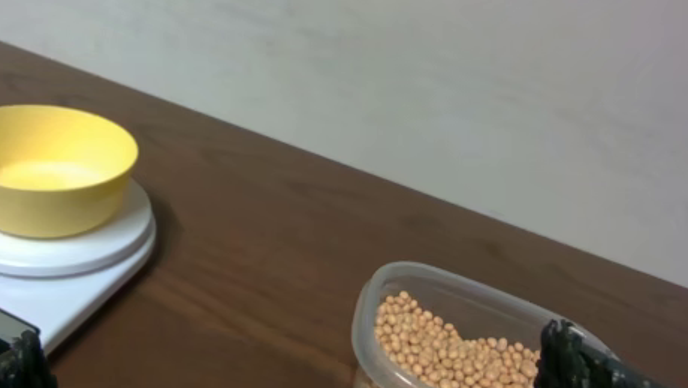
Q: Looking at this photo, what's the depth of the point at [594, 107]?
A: That's 53.8 centimeters.
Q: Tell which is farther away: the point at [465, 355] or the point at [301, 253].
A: The point at [301, 253] is deeper.
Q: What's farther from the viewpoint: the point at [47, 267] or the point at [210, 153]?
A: The point at [210, 153], I'd say.
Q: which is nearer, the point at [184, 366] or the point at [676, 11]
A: The point at [184, 366].
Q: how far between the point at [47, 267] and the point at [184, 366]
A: 10.2 centimeters or so.
